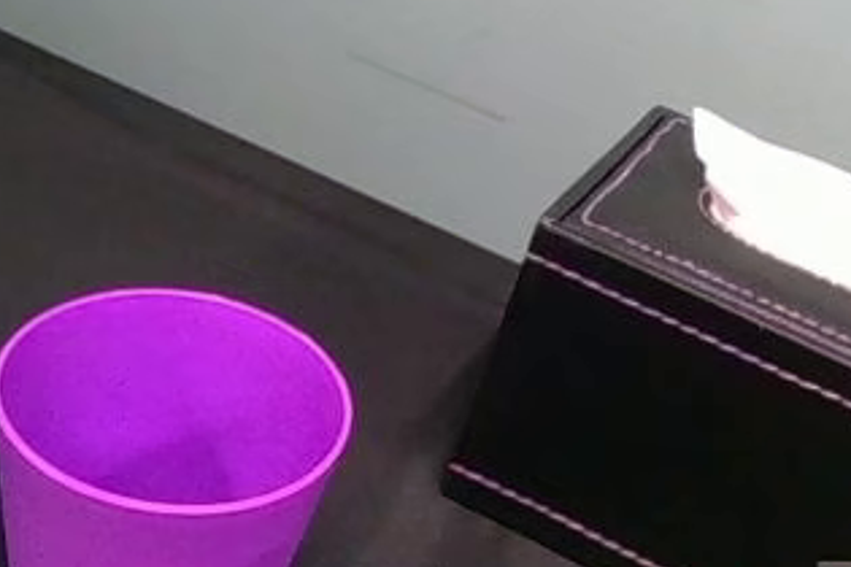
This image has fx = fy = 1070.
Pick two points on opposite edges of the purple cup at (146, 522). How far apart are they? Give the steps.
Physical size ≈ 5.5 cm
Edge pixels: (7, 537), (313, 505)
Size in the image = √((313 − 7)² + (537 − 505)²) = 308 px
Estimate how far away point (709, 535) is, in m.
0.29
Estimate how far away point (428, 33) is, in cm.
70.1
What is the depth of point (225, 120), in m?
0.78
